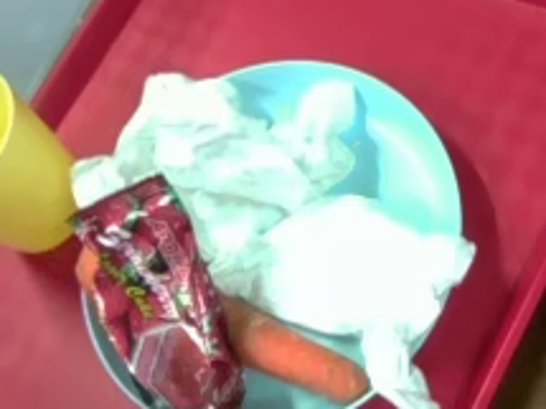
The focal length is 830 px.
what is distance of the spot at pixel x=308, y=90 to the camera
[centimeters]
41.1
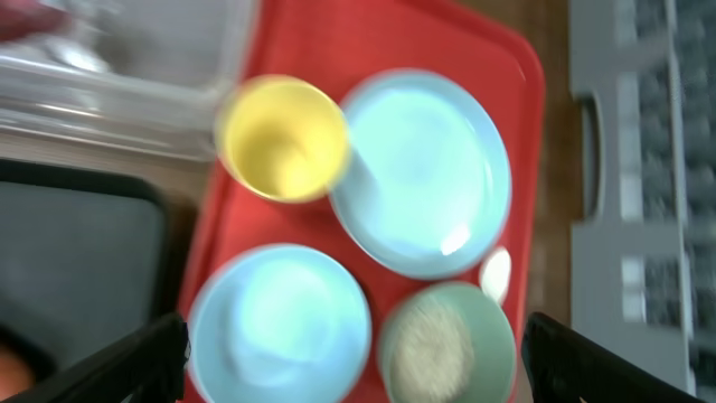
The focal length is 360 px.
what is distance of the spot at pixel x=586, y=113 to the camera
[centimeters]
42.3
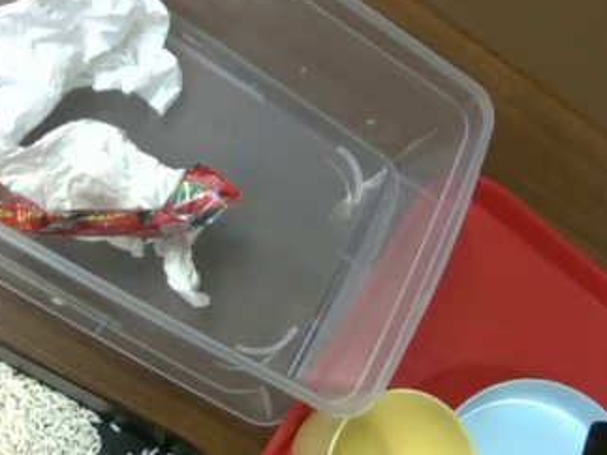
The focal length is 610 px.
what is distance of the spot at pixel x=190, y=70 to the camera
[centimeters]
37.7
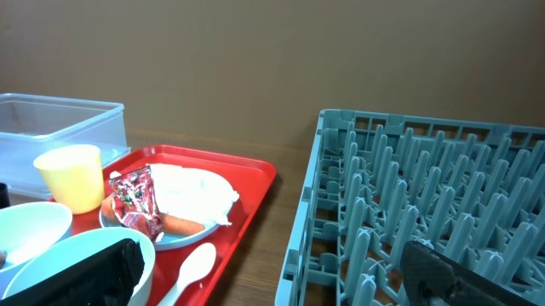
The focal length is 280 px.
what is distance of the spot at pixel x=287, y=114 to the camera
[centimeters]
61.4
